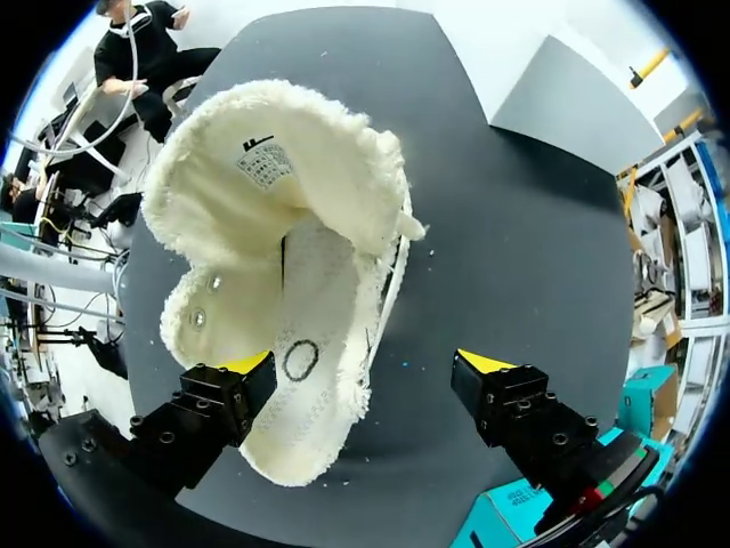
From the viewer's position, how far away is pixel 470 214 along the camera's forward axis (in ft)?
0.616

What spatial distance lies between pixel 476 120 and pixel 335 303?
0.236 m

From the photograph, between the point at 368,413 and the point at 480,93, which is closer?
the point at 368,413

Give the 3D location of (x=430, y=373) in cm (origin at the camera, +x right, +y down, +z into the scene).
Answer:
(4.9, 7.9, 16.8)

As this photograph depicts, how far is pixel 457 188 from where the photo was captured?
0.624 ft

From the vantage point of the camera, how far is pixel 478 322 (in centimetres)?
17.5

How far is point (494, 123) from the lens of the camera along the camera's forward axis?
0.668 feet

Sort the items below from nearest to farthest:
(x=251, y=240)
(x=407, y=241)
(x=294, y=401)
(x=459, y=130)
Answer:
(x=251, y=240) < (x=294, y=401) < (x=407, y=241) < (x=459, y=130)

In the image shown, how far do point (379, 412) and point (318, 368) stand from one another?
0.060 m

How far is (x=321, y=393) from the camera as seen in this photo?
0.152 m

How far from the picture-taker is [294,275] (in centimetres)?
16.9

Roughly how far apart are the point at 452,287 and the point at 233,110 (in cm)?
17.6

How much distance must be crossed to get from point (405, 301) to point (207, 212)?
0.142 metres

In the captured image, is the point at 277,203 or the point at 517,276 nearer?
the point at 277,203

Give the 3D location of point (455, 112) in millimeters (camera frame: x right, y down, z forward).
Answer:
(96, -169, 204)

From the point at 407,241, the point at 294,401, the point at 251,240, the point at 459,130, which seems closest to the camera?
the point at 251,240

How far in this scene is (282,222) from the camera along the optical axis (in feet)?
0.375

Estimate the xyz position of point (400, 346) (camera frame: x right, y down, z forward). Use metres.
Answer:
(0.026, 0.056, 0.171)

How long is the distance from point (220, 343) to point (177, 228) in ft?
0.220

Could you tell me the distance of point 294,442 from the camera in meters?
0.130

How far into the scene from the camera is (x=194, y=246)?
6.9 centimetres

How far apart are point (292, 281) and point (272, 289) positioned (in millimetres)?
19

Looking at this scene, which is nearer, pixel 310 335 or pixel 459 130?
pixel 310 335
